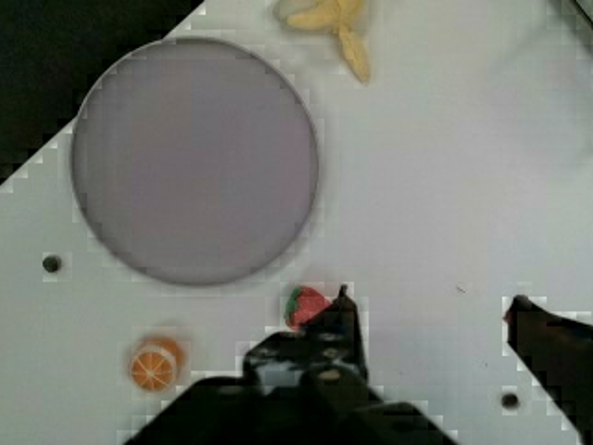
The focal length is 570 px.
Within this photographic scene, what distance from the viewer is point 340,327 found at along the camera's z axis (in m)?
0.137

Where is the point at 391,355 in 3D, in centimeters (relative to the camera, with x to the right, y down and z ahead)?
(9.7, 13.5, 58.1)

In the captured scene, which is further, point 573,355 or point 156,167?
point 156,167

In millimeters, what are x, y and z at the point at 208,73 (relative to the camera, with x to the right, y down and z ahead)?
(-86, -147, 566)

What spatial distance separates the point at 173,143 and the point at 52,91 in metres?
0.925

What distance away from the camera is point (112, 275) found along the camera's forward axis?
1.915ft

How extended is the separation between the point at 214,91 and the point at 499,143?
0.294 metres

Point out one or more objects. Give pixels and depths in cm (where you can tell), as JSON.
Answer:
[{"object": "strawberry", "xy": [306, 306]}, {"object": "grey-lilac plate", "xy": [195, 160], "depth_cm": 57.0}, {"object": "orange slice", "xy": [154, 364], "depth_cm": 57.5}, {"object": "peeled banana", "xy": [332, 19]}]

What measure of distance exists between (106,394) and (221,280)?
0.530 feet

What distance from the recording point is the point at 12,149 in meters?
1.361

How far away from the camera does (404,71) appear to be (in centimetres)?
57.8

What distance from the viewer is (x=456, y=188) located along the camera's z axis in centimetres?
58.0

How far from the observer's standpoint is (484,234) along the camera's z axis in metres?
0.580

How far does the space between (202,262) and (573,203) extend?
1.258 feet

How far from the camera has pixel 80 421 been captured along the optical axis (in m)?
0.585

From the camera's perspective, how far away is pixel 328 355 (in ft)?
0.399
